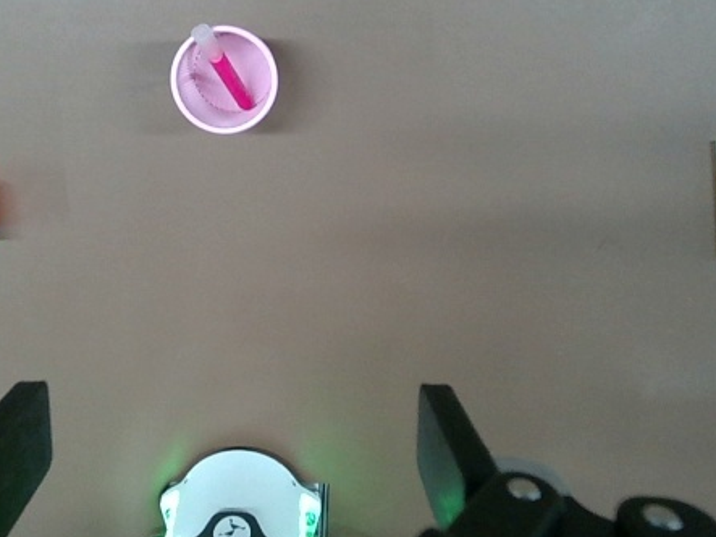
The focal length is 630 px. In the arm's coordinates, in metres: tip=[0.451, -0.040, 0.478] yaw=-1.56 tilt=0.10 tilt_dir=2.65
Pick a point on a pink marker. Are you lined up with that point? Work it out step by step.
Pink marker: pixel (202, 34)
Spot straight below the gripper: (287, 163)
Gap right in the picture ≈ -0.063 m
Gap up in the picture ≈ 0.122 m
Picture right, in the arm's axes = (cos(yaw), sin(yaw)) = (cos(-1.56), sin(-1.56)) = (0.011, -1.000)
Picture up, in the arm's axes = (-sin(yaw), cos(yaw)) = (1.000, 0.011)
Move = gap right · picture right + gap up · picture up = -0.063 · (0.011, -1.000) + 0.122 · (1.000, 0.011) = (0.121, 0.064) m
Goal = tip + move = (0.451, -0.040) + (0.121, 0.064) = (0.572, 0.024) m
Length of the move = √(0.121² + 0.064²) = 0.137 m
Lined up (within 0.02 m)? 0.137 ≥ 0.02, so no
